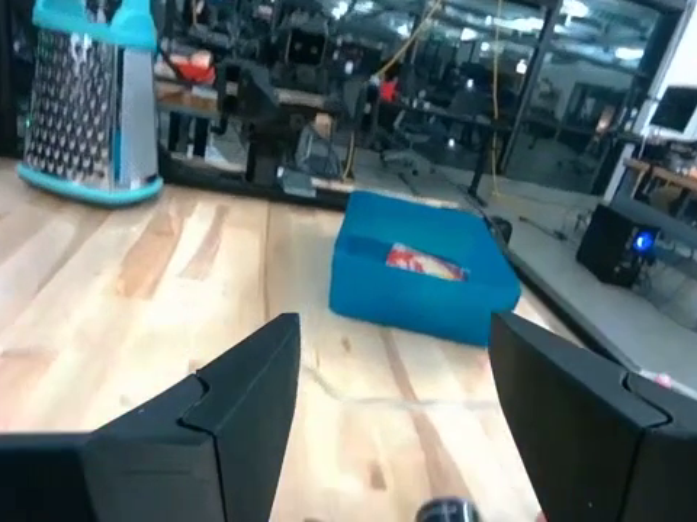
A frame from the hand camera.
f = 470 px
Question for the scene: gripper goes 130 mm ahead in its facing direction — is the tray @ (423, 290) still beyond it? yes
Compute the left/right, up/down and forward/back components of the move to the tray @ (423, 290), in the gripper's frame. 47 mm right, then 128 mm down, then 306 mm forward
